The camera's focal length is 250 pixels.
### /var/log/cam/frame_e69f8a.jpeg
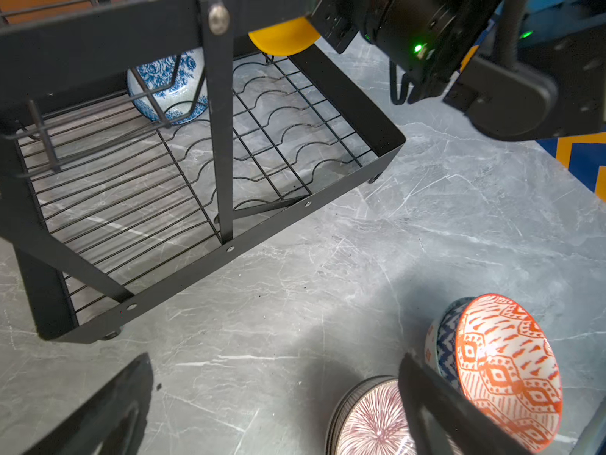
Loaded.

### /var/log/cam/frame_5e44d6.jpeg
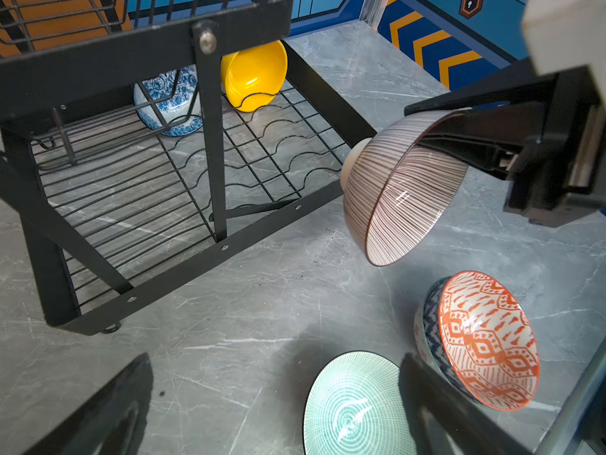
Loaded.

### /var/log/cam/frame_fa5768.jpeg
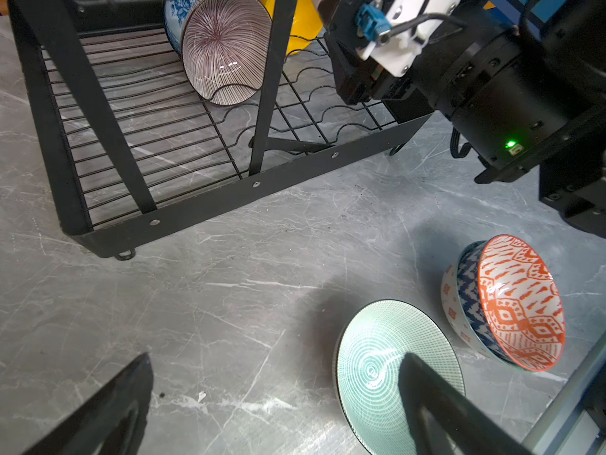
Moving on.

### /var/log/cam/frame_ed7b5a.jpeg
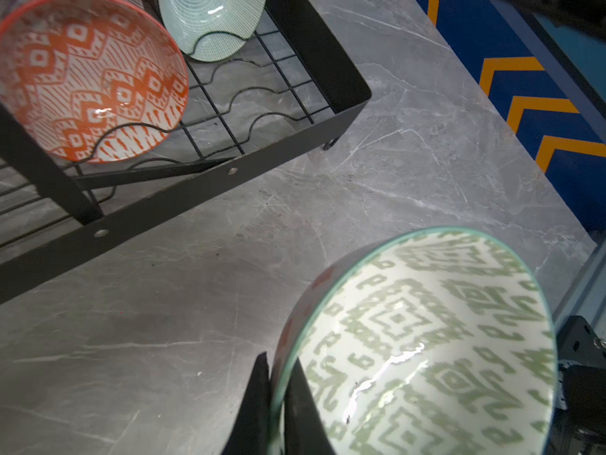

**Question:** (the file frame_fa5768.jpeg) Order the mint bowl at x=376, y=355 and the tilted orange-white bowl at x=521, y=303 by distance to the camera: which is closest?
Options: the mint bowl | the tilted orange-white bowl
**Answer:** the mint bowl

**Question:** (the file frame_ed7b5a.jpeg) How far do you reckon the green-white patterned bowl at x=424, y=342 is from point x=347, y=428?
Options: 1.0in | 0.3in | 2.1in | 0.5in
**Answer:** 2.1in

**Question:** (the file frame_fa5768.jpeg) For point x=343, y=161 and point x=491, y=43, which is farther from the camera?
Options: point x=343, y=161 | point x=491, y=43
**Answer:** point x=343, y=161

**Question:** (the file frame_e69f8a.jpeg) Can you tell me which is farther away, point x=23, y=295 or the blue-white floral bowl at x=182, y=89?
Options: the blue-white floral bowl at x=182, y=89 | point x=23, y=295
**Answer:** the blue-white floral bowl at x=182, y=89

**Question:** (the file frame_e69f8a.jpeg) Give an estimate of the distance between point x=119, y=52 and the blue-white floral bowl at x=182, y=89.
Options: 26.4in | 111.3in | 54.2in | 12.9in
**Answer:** 12.9in

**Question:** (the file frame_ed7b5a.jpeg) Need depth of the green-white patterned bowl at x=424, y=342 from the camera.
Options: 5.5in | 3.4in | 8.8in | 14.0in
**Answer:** 5.5in

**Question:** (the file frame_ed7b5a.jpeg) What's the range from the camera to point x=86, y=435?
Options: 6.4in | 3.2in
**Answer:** 6.4in

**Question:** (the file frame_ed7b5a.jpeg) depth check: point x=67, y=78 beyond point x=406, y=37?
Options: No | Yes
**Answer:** No

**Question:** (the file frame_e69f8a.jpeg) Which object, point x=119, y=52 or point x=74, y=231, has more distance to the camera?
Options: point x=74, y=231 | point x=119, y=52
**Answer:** point x=74, y=231

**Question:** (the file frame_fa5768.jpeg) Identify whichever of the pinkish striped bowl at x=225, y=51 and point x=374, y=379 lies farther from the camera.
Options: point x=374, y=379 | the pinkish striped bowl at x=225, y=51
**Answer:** the pinkish striped bowl at x=225, y=51

